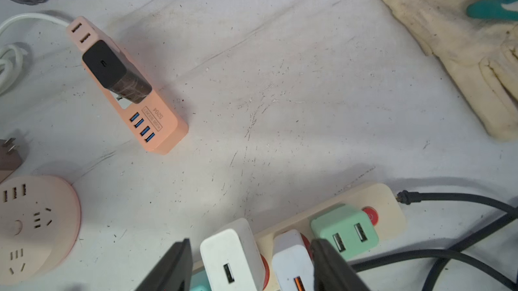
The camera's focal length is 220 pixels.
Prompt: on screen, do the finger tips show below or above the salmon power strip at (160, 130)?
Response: The finger tips appear below the salmon power strip at (160, 130) in the picture.

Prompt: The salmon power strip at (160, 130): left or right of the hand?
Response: Looks like left.

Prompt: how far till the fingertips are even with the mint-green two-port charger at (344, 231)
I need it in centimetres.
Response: The mint-green two-port charger at (344, 231): 5.6 cm.

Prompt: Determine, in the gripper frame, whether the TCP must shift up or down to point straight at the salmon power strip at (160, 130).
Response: To aim directly at the salmon power strip at (160, 130), the end effector must shift, in its own frame, down.

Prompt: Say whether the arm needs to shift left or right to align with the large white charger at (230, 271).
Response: Hmm, left.

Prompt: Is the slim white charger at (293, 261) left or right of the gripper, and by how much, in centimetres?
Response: That's 3.3 cm right.

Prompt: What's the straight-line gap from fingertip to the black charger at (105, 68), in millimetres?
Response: 217 mm, roughly.

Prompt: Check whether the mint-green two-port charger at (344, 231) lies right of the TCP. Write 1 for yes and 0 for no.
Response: 1

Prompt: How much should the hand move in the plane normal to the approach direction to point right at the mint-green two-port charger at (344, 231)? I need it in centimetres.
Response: The gripper should go 7.4 cm right and 5.4 cm down.

